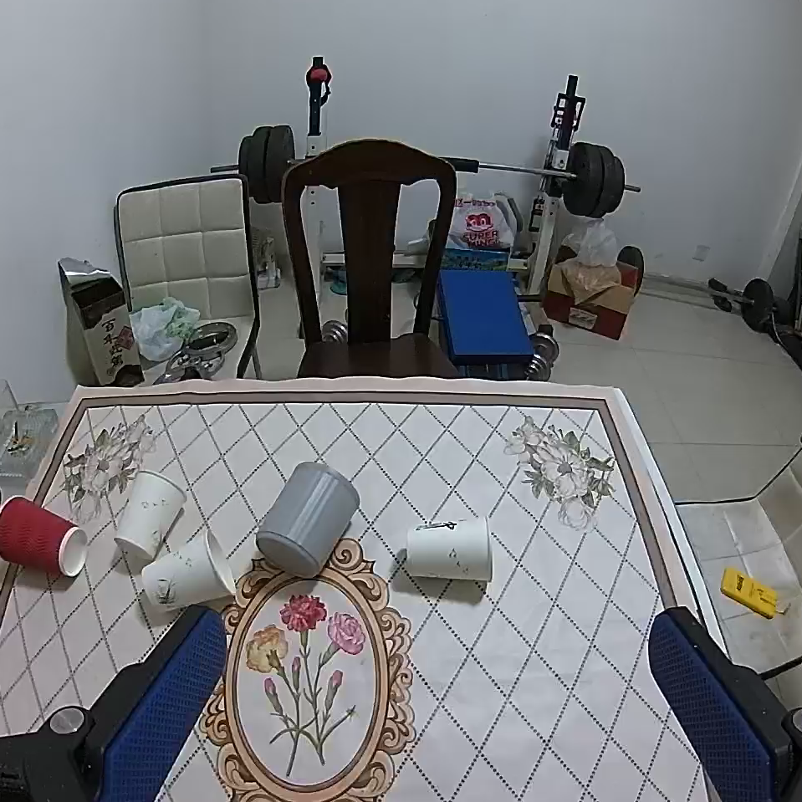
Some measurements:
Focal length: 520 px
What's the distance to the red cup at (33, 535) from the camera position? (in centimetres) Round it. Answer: 46 cm
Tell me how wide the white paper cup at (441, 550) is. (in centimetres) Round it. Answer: 6 cm
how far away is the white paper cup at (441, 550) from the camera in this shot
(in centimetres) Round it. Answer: 53 cm
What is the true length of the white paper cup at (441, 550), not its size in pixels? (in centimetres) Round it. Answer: 9 cm
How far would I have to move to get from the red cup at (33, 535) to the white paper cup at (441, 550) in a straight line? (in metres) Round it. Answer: 0.48 m
